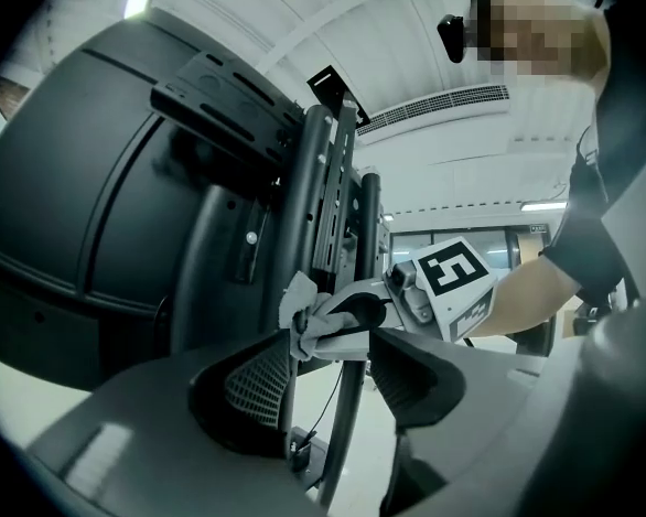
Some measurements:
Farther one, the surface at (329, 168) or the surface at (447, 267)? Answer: surface at (329, 168)
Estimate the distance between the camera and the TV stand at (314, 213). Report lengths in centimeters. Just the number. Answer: 20.3
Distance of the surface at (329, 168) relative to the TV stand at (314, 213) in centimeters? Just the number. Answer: 17.1
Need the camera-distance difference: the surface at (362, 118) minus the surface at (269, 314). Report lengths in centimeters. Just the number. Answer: 33.0
